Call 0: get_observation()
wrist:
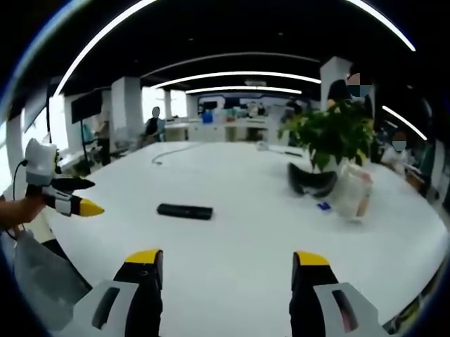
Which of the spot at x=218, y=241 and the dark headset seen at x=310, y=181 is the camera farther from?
the dark headset seen at x=310, y=181
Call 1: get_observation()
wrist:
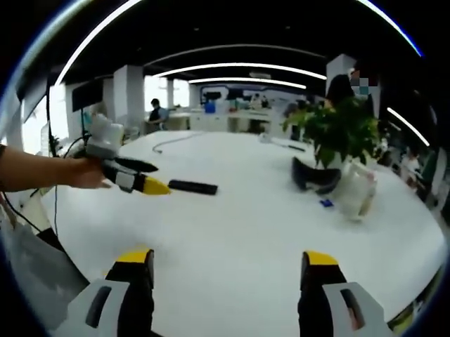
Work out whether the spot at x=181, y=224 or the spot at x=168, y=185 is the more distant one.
the spot at x=168, y=185
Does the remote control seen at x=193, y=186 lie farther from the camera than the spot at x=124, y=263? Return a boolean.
true
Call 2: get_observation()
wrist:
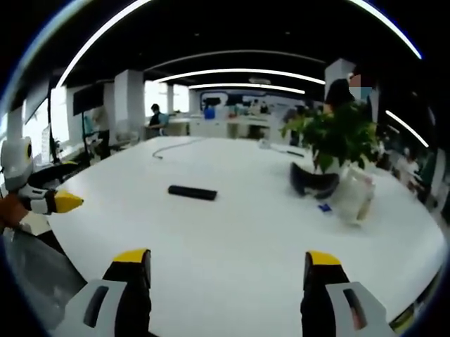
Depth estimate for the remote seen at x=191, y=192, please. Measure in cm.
41.3 cm
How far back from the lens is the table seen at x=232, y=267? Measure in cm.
22.8 cm
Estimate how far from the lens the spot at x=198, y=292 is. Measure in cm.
18.1 cm
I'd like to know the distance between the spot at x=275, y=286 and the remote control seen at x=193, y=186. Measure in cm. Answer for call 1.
32.0 cm
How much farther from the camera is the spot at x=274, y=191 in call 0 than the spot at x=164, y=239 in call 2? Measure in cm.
18.8 cm
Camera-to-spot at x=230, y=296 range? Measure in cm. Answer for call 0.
17.9 cm
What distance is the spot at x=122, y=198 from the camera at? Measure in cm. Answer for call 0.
42.7 cm
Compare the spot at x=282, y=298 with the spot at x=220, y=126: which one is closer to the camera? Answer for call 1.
the spot at x=282, y=298
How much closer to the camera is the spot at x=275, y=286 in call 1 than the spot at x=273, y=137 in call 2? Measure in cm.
224.0 cm
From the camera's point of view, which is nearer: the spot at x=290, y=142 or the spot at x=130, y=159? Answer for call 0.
the spot at x=130, y=159
